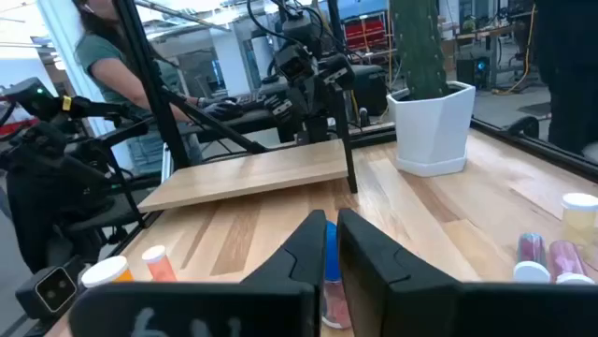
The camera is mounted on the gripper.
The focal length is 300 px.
Which way should I slide the crop box to centre the cap at (108, 268), right or left?
Left

Suppose the cap at (108, 268) gets flicked horizontally so it leaves the picture as soon as possible. Does it go left or right?
Left

Going by the picture, should the small bottle at (530, 271) be shifted right or left to make it more off-centre?
Right

